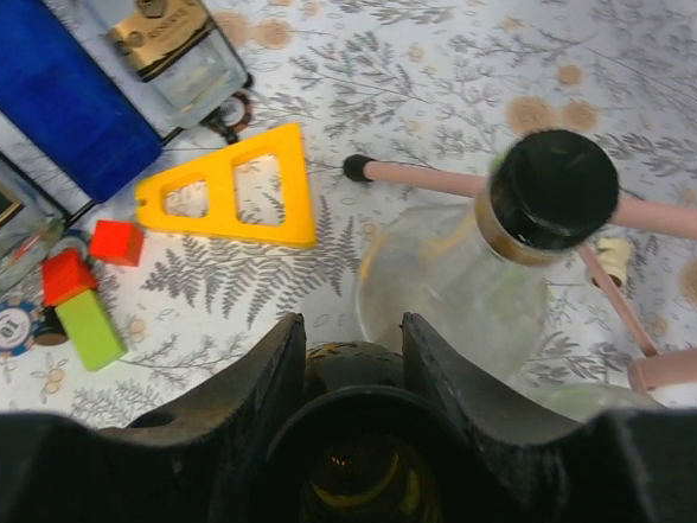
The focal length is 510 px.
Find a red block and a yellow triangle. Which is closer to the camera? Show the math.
Red block: pixel (116, 242), depth ≈ 34.7 cm
Yellow triangle: pixel (242, 190), depth ≈ 38.7 cm
Depths: 34.7 < 38.7
Answer: red block
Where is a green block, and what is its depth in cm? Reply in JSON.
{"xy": [91, 329], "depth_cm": 34.2}
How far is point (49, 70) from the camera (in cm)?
30.0
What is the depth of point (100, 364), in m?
0.34
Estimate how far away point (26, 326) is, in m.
0.35
